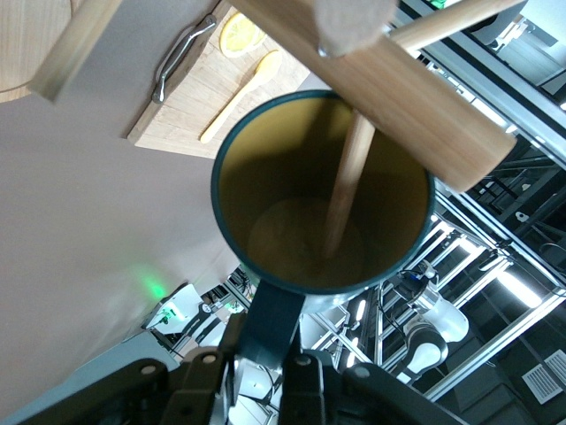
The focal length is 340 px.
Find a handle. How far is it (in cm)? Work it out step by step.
Location: (274, 314)
Edges: (247, 317), (294, 334)
Size in the image = sqrt((294 - 247)**2 + (334 - 317)**2) = 50 px
Physical size ~ 1.7 cm
Distance = focal length * physical size / size in the image = 340 * 1.7 / 50 = 11.6 cm
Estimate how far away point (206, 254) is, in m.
1.178
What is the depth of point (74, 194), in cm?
42.7
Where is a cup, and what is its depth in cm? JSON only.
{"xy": [276, 164], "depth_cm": 15.6}
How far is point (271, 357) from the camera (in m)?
0.118
